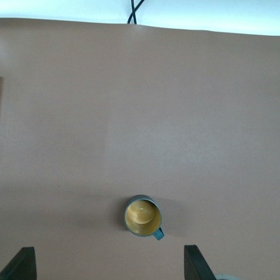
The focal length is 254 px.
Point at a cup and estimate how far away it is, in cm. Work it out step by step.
Position in the image: (143, 217)
Opposite edges: (124, 217), (161, 217)
Size in pixels = 161 - 124 = 37 px
Actual size ~ 9.2 cm
Distance from the camera = focal length * actual size / size in pixels = 254 * 9.2 / 37 = 63.2 cm
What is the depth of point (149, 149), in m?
0.643
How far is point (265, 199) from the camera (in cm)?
63.0
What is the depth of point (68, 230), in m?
0.643
